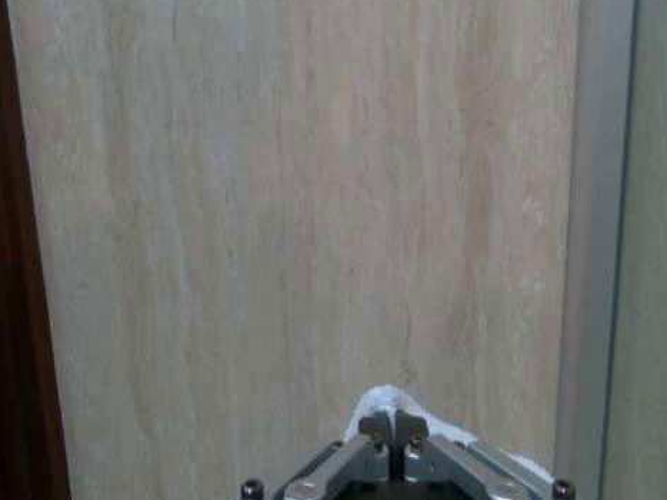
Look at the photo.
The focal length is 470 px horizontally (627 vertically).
From the camera, how far is pixel <140, 176>? I need it in centimetres. Use a full sentence.
Answer: Measured from the camera, pixel <140, 176> is 45.3 cm away.
What distance is pixel <432, 373> from the camera at? I need it in centimetres. Use a full sentence.
Answer: The camera sees pixel <432, 373> at a depth of 44.4 cm.
Estimate the distance between the camera and pixel <27, 492>. I need it in centimetres. Use a full sentence.
Answer: The range from the camera to pixel <27, 492> is 49.1 cm.
What's the depth of pixel <530, 59> in this frame? I need it in centimetres. Use a full sentence.
Answer: The distance between the lens and pixel <530, 59> is 39.9 cm.
pixel <62, 95> further from lens than pixel <536, 496>
Answer: Yes
